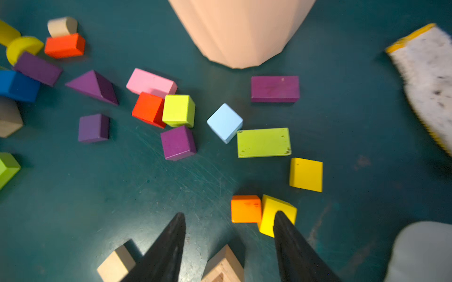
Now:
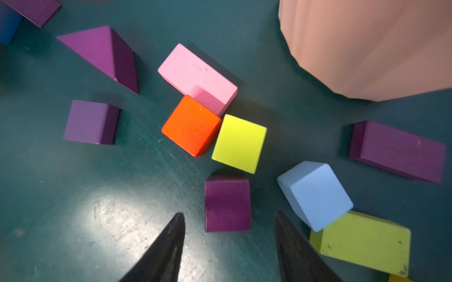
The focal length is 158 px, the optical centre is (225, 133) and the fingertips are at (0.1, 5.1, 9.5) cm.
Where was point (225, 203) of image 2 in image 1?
[173, 140]
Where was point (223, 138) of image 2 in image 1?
[166, 107]
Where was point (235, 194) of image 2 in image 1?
[177, 134]
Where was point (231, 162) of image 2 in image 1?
[172, 118]
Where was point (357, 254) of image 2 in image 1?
[259, 150]
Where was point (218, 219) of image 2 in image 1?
[171, 149]
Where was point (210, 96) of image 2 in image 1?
[159, 91]
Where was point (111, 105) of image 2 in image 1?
[103, 114]
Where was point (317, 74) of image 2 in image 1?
[216, 61]
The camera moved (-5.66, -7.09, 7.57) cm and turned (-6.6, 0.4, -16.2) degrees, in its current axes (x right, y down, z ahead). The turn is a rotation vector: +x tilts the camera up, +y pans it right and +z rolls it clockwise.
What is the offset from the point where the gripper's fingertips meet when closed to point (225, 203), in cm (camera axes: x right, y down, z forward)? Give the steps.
Match in image 1: (173, 140)
Lens distortion: small
Corrected for the turn = (173, 140) rotated by (6.6, -0.4, 16.2) degrees = (174, 107)
Disparity in y = 107 - 203 = -96 px
Pixels from centre = 107 - 133 = -26 px
Depth = (focal length * move down - pixels from centre * move ahead) / disparity = (158 * (-7.09) - (-26) * 7.57) / (-96) = (-1120.22 - (-196.82)) / (-96) = -923.4 / (-96) = 9.6 cm
Right of the camera: about 0.0 cm
Down from the camera: about 4.0 cm
Offset = (right, down, depth) - fingertips = (0.0, 4.0, 9.6) - (0.1, 5.1, 9.5) = (-0.1, -1.1, 0.1) cm
Would closing now pinch that exact spot? maybe
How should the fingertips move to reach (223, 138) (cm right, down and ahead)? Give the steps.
Match in image 1: (166, 107)
Lens distortion: small
Corrected for the turn = (166, 107) rotated by (6.6, -0.4, 16.2) degrees = (175, 72)
Disparity in y = 72 - 138 = -66 px
Pixels from centre = 72 - 133 = -61 px
Depth = (focal length * move down - pixels from centre * move ahead) / disparity = (158 * (-7.09) - (-61) * 7.57) / (-66) = (-1120.22 - (-461.77)) / (-66) = -658.45 / (-66) = 10.0 cm
Right of the camera = (x - centre x) * depth / focal length = (223 - 225) * 10.0 / 158 = -0.1 cm
Down from the camera = (y - centre y) * depth / focal length = (138 - 133) * 10.0 / 158 = 0.3 cm
Offset = (right, down, depth) - fingertips = (-0.1, 0.3, 10.0) - (0.1, 5.1, 9.5) = (-0.2, -4.8, 0.5) cm
Would closing now pinch that exact spot? no
